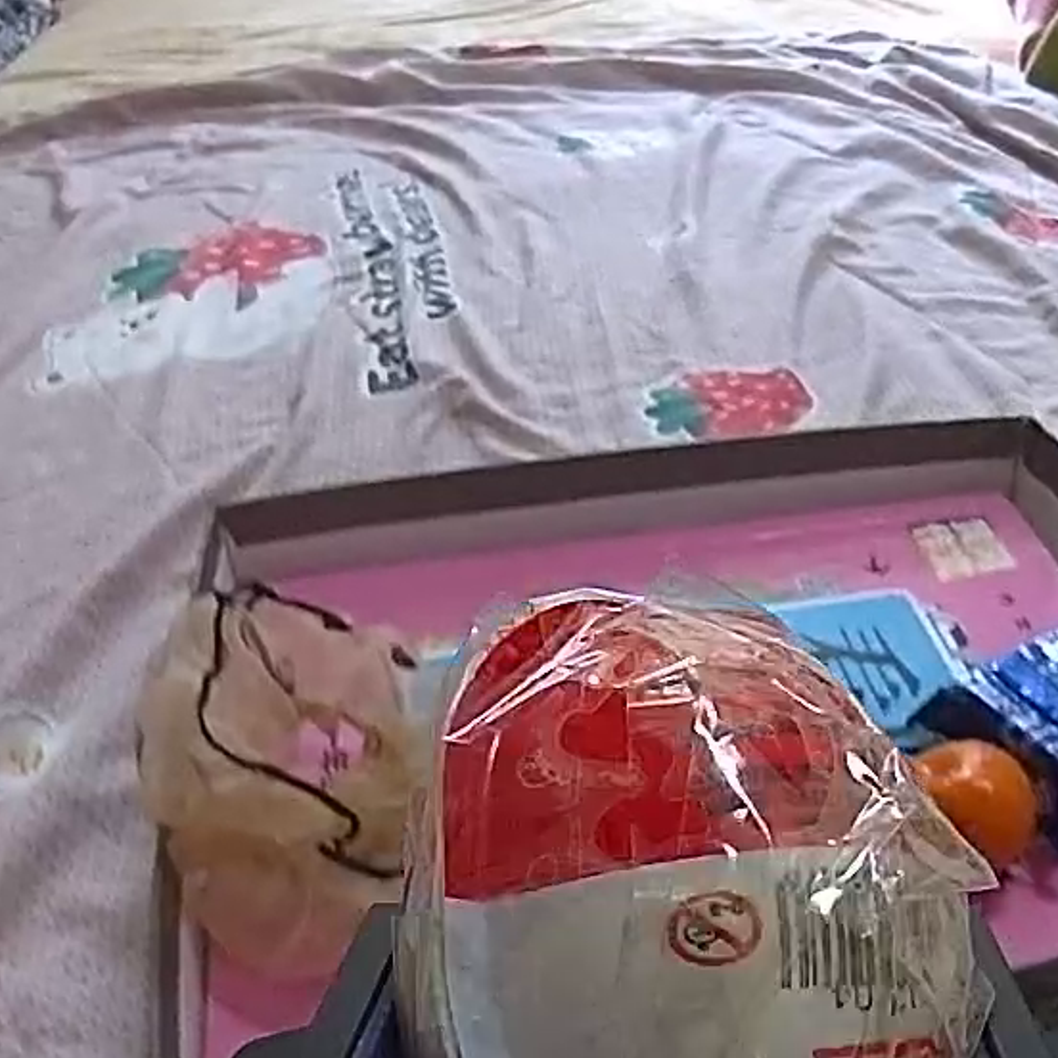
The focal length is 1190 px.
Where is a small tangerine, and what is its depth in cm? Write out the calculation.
Location: (980, 796)
Edges: (944, 742), (1032, 849)
Apparent span = sqrt((1032 - 944)**2 + (849 - 742)**2) = 139 px
True span ~ 3.5 cm
Distance from the camera = focal length * true span / apparent span = 1190 * 3.5 / 139 = 30.0 cm
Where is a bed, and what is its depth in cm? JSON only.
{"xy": [516, 236], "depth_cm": 59.4}
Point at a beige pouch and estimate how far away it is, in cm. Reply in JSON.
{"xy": [276, 792], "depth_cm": 25.8}
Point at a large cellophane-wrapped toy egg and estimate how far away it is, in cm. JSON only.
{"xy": [698, 1003], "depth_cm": 8.0}
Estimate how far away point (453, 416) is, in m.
0.472
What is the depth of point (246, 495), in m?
0.425
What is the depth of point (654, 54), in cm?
89.4
